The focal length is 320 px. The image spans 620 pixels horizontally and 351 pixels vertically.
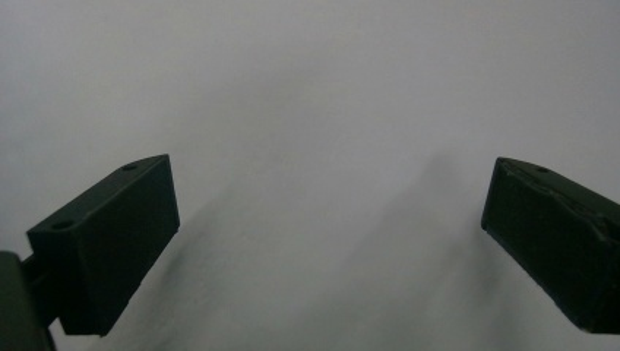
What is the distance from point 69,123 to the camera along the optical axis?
0.406 feet

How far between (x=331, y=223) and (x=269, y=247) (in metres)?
0.022

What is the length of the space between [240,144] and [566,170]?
0.122 metres

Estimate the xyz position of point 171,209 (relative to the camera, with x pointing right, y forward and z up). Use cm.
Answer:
(-3.7, 8.4, -0.9)

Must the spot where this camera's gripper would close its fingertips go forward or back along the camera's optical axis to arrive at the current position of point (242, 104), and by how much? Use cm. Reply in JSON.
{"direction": "forward", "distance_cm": 2.1}

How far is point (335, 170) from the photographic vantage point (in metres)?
0.116

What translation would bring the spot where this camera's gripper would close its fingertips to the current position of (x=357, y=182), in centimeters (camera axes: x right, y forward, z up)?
(1.2, 0.7, -0.7)

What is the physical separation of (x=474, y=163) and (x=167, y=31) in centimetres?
14.3

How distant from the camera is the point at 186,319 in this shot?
0.095 m

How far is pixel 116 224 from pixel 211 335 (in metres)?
0.049

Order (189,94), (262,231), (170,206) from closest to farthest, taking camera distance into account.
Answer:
(170,206) → (262,231) → (189,94)

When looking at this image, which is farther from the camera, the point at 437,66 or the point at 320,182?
the point at 437,66

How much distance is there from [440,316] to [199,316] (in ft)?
0.240

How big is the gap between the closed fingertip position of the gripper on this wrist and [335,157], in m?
0.012

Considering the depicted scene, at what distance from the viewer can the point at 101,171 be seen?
11.5cm

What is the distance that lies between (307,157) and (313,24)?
0.069 metres

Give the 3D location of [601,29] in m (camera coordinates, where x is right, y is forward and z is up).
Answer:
(0.133, 0.145, 0.067)

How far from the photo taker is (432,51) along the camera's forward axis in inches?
5.51

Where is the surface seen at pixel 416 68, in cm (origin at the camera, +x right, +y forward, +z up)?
(4.6, 13.7, 4.7)

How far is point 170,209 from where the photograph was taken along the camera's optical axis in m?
0.083

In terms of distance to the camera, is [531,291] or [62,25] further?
[62,25]

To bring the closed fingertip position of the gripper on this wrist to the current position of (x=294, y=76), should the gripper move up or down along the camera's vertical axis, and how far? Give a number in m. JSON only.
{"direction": "up", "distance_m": 0.037}

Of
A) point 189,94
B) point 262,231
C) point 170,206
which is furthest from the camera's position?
point 189,94

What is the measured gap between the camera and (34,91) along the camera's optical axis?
13.0 cm

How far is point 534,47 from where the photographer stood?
0.141 meters

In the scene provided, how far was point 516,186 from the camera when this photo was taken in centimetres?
7.4

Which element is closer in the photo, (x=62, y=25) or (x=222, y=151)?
(x=222, y=151)
